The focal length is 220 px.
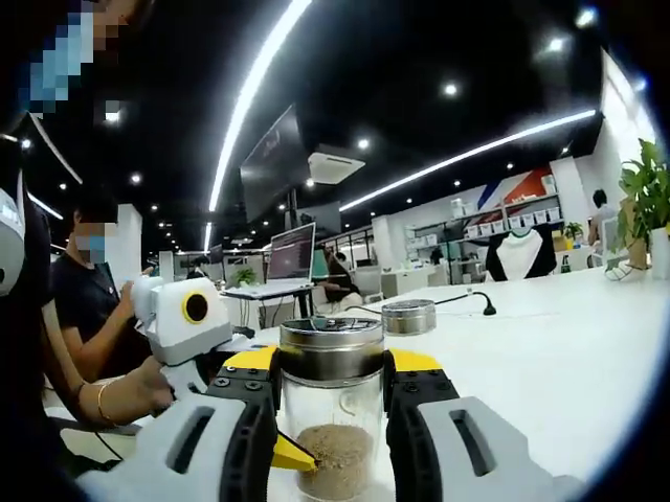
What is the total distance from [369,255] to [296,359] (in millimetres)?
5934

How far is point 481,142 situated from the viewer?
310.6 centimetres

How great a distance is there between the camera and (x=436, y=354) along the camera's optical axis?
1.049 ft

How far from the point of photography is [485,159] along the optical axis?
3709 mm

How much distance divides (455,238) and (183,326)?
402.5cm

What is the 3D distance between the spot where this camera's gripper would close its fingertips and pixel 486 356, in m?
0.282

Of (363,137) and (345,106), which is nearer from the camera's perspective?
(345,106)

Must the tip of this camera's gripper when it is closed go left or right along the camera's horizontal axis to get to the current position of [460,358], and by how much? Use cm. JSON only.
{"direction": "right", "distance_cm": 19.0}

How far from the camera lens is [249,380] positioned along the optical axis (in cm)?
7.0

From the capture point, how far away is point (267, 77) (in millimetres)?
1712

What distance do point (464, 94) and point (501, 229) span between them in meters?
3.092

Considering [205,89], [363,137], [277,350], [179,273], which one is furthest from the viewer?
[179,273]

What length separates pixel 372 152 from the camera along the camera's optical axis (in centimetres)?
352.8

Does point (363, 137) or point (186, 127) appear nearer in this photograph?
point (186, 127)

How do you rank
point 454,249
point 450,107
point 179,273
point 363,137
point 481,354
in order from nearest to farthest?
point 481,354, point 450,107, point 363,137, point 454,249, point 179,273

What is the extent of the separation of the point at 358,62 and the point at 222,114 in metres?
1.693

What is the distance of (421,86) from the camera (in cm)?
197.7

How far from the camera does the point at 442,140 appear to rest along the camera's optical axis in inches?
125.34

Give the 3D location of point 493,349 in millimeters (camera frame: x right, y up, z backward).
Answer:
(262, -162, -263)

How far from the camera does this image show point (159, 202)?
385.1 cm

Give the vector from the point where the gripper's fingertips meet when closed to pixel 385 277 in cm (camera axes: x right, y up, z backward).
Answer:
(92.5, -41.8, -369.6)

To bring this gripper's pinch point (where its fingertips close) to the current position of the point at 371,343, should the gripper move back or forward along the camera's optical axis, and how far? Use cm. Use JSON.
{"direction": "back", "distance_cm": 3.4}

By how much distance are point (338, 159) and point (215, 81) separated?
207.6 centimetres

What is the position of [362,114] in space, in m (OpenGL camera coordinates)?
(0.401, 1.832, -2.543)

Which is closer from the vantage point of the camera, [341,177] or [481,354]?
[481,354]

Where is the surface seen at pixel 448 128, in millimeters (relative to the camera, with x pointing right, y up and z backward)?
(1863, 1981, -2803)

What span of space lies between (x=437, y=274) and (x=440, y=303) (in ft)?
11.521
